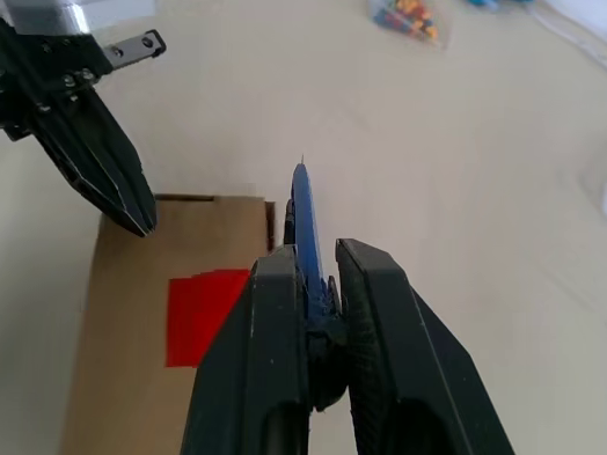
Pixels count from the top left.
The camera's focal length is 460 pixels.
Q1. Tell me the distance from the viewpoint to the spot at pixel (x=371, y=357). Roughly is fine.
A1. 7 cm

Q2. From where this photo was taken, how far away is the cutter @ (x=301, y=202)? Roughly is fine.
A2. 12 cm

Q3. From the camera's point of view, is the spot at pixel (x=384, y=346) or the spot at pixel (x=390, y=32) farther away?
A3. the spot at pixel (x=390, y=32)

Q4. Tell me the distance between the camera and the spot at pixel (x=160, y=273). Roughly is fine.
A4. 23 cm

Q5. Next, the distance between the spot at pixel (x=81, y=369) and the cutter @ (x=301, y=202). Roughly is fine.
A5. 15 cm

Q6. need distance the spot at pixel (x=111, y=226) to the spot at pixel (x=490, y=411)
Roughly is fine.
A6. 22 cm

